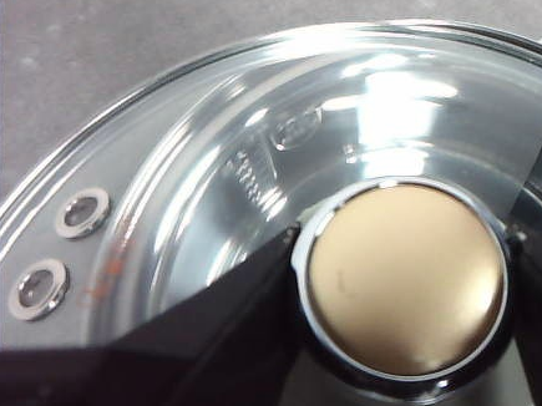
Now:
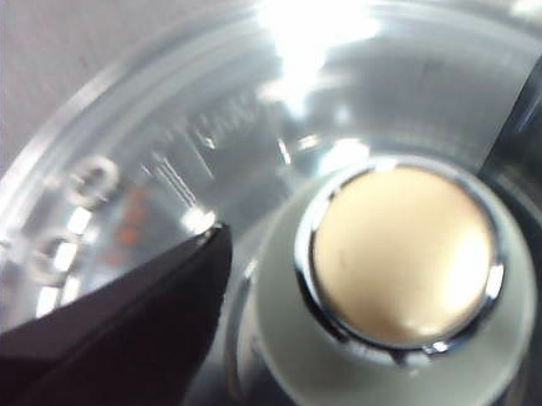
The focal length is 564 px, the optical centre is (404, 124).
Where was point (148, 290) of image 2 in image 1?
on the gripper
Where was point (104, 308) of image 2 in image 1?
on the gripper
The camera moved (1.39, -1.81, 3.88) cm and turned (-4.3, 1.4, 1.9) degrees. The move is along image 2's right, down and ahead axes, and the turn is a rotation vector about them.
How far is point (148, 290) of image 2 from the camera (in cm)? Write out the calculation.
In image 1: it moves with the camera, so can't triangulate
Depth ≈ 9.6 cm
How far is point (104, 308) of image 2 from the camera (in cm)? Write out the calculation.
In image 1: it moves with the camera, so can't triangulate
Depth ≈ 8.9 cm
